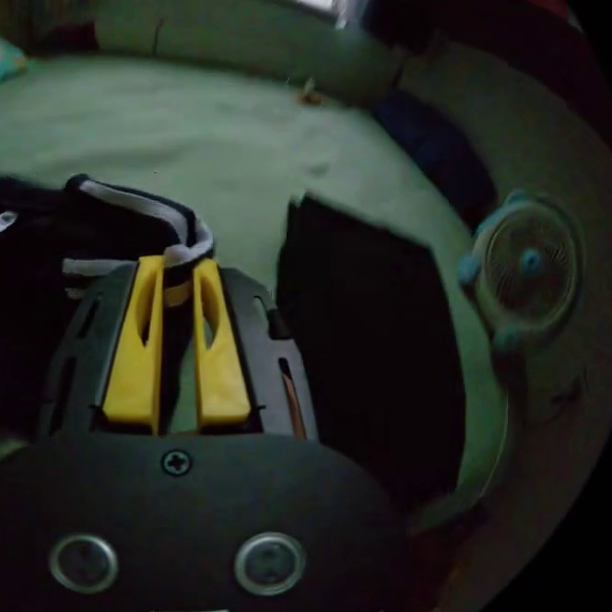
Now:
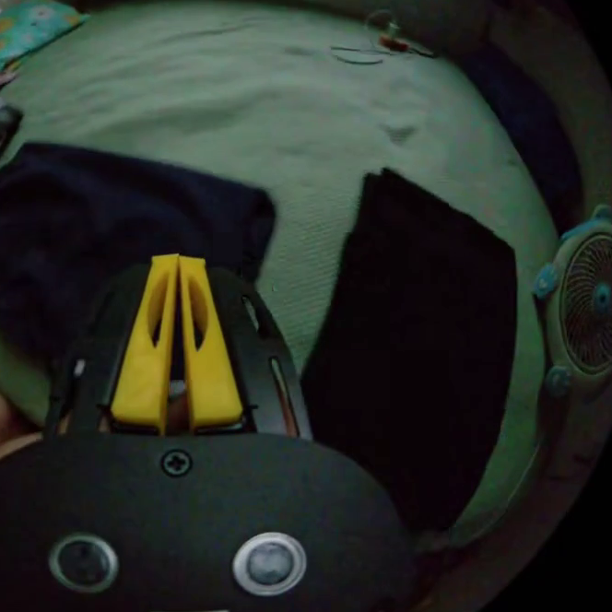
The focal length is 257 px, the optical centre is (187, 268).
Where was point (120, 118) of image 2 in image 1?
[63, 155]
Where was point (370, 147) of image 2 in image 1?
[291, 181]
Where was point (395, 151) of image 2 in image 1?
[314, 183]
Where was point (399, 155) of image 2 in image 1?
[317, 186]
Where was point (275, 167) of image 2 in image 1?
[209, 199]
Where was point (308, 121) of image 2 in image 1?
[236, 162]
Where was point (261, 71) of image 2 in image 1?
[193, 122]
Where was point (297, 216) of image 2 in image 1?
[233, 238]
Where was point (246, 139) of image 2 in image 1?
[182, 177]
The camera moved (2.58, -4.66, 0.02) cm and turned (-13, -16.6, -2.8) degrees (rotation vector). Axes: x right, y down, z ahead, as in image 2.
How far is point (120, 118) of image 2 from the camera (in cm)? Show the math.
In image 1: (63, 155)
Lens distortion: too large to triangulate
Depth by eye ~ 43.3 cm
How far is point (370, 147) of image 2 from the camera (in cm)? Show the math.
In image 1: (291, 181)
Lens distortion: too large to triangulate
Depth by eye ~ 33.7 cm
